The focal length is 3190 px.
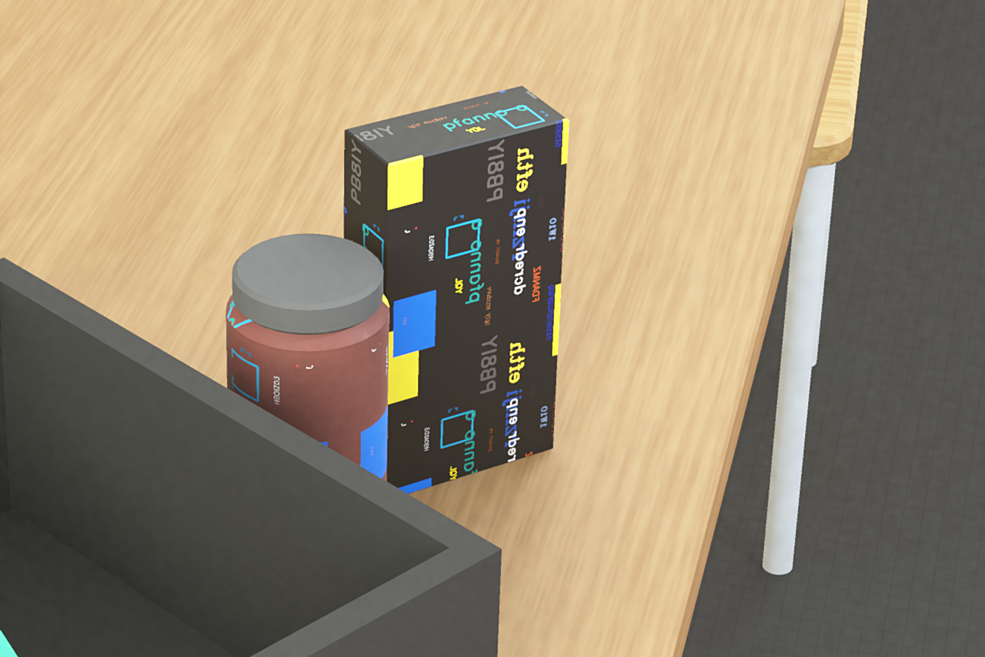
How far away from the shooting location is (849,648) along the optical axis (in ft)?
9.507

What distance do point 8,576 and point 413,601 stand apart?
0.271 m

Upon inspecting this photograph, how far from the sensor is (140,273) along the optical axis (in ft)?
5.258

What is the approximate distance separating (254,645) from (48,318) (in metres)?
0.163

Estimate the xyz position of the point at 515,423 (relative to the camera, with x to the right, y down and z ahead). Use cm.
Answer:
(1.0, 4.3, 145.3)

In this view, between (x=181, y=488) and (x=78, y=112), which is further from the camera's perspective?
(x=78, y=112)

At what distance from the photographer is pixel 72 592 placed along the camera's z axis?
1.360 meters

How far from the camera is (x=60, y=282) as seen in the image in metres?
1.592

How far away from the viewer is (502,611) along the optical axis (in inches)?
53.65

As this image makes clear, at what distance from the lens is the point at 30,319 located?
134.6cm

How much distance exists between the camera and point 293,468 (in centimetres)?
124.7

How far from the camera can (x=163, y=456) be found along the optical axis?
1310 millimetres

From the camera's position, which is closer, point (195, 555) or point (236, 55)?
point (195, 555)

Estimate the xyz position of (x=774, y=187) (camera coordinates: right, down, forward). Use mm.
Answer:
(151, -75, 1703)

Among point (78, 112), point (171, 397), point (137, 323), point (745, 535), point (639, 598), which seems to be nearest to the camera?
point (171, 397)

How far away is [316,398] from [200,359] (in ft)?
0.697

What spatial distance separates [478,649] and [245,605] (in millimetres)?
138
